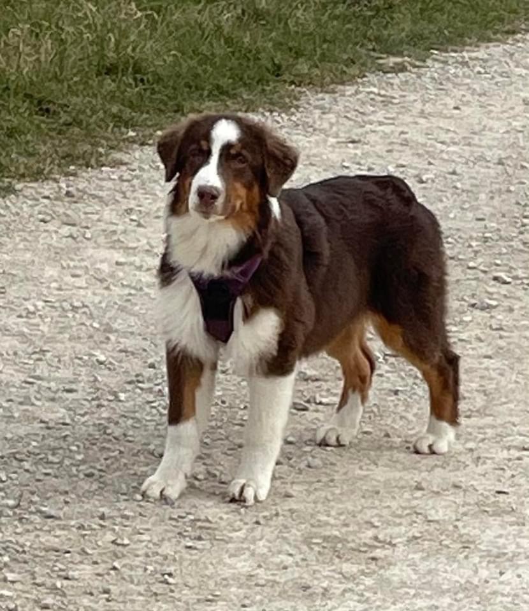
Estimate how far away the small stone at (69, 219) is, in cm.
878.9
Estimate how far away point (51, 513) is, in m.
5.453
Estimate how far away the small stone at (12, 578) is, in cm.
500.4
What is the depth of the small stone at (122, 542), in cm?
525.4
